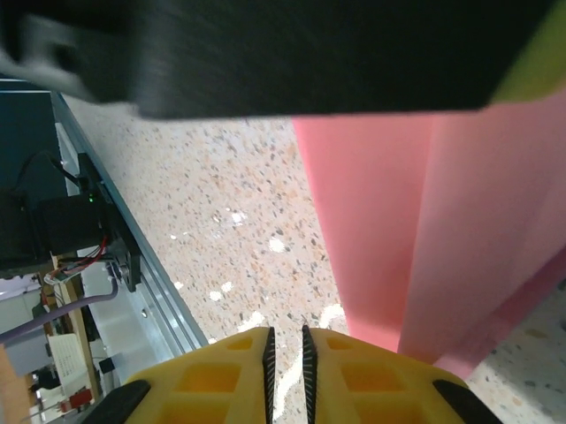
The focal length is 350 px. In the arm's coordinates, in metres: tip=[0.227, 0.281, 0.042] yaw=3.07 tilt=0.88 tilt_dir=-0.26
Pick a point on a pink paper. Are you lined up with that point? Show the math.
Pink paper: pixel (388, 221)
Where the gripper would land if it went straight down: (372, 297)
Gap right in the picture ≈ 0.004 m
Gap up in the picture ≈ 0.028 m
Picture right, in the arm's axes = (cos(yaw), sin(yaw)) = (cos(3.07), sin(3.07)) = (-0.997, 0.072)
Picture up, in the arm's axes = (-sin(yaw), cos(yaw)) = (-0.072, -0.997)
Move = gap right × picture right + gap up × picture up = 0.004 × (-0.997, 0.072) + 0.028 × (-0.072, -0.997) = (-0.006, -0.028) m
Goal = tip + move = (0.227, 0.281) + (-0.006, -0.028) = (0.221, 0.253) m
Distance to move = √((-0.006)² + (-0.028)²) = 0.029 m
Lined up (within 0.02 m)? 0.029 ≥ 0.02, so no
